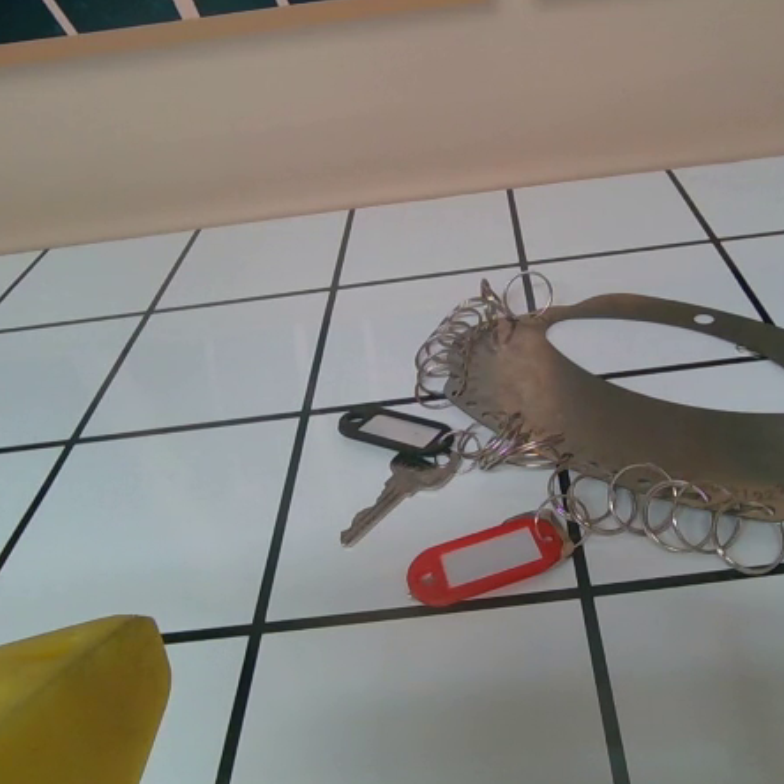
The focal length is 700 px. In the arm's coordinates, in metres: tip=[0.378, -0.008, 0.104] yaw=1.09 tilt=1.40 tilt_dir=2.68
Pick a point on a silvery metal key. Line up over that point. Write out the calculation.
Silvery metal key: pixel (412, 474)
Where the gripper would land: below the picture
Gap right in the picture ≈ -0.042 m
Gap up in the picture ≈ 0.133 m
Picture right, in the arm's axes = (cos(yaw), sin(yaw)) = (cos(1.09), sin(1.09)) = (0.462, 0.887)
Picture up, in the arm's axes = (-sin(yaw), cos(yaw)) = (-0.887, 0.462)
Move = gap right × picture right + gap up × picture up = -0.042 × (0.462, 0.887) + 0.133 × (-0.887, 0.462) = (-0.137, 0.024) m
Goal = tip + move = (0.378, -0.008) + (-0.137, 0.024) = (0.241, 0.016) m
Distance to move = √((-0.137)² + 0.024²) = 0.139 m
Already lined up (within 0.02 m)? 0.139 ≥ 0.02, so no
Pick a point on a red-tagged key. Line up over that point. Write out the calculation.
Red-tagged key: pixel (479, 562)
Where the gripper would land: below the picture
Gap right in the picture ≈ -0.017 m
Gap up in the picture ≈ 0.091 m
Picture right, in the arm's axes = (cos(yaw), sin(yaw)) = (cos(1.09), sin(1.09)) = (0.462, 0.887)
Picture up, in the arm's axes = (-sin(yaw), cos(yaw)) = (-0.887, 0.462)
Move = gap right × picture right + gap up × picture up = -0.017 × (0.462, 0.887) + 0.091 × (-0.887, 0.462) = (-0.089, 0.027) m
Goal = tip + move = (0.378, -0.008) + (-0.089, 0.027) = (0.289, 0.019) m
Distance to move = √((-0.089)² + 0.027²) = 0.093 m
Already lined up (within 0.02 m)? 0.093 ≥ 0.02, so no
